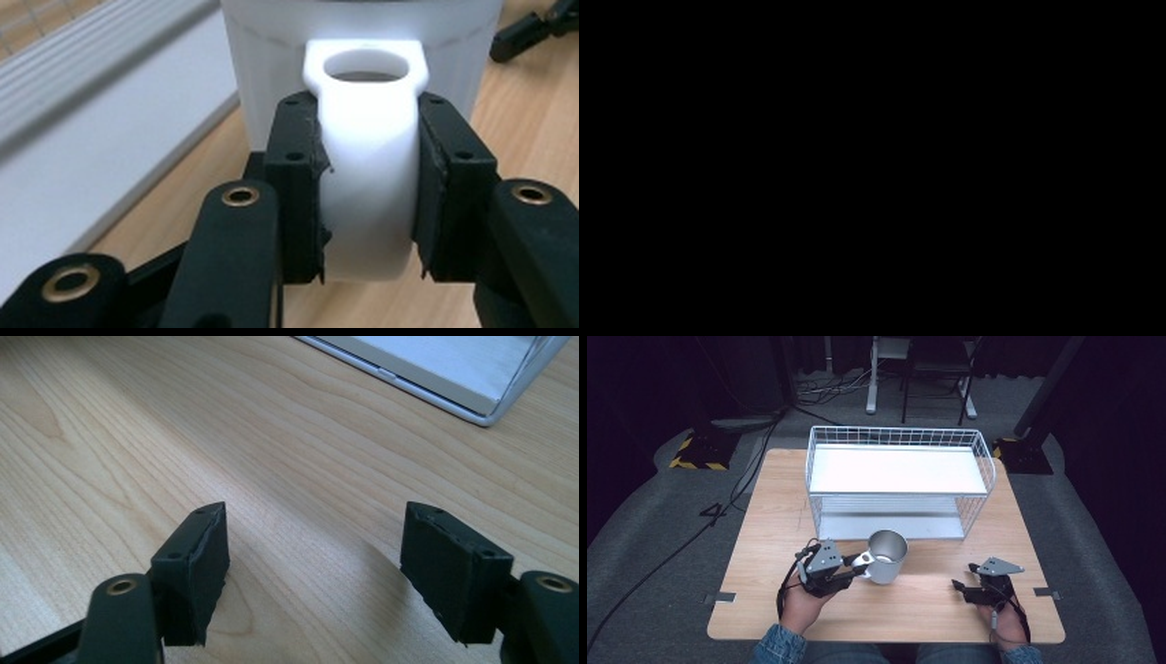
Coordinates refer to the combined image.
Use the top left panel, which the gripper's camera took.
Looking at this photo, is the surface at (x=406, y=273) or the surface at (x=394, y=164) farther from where the picture was taken?
Options: the surface at (x=406, y=273) | the surface at (x=394, y=164)
Answer:
the surface at (x=406, y=273)
Which object, the surface at (x=1, y=72) or the surface at (x=149, y=296), has more distance to the camera?
Options: the surface at (x=149, y=296) | the surface at (x=1, y=72)
Answer:
the surface at (x=1, y=72)
I want to know how far the surface at (x=76, y=164) is from the camera.
Options: 1723 mm | 902 mm | 247 mm | 472 mm
Answer:
247 mm
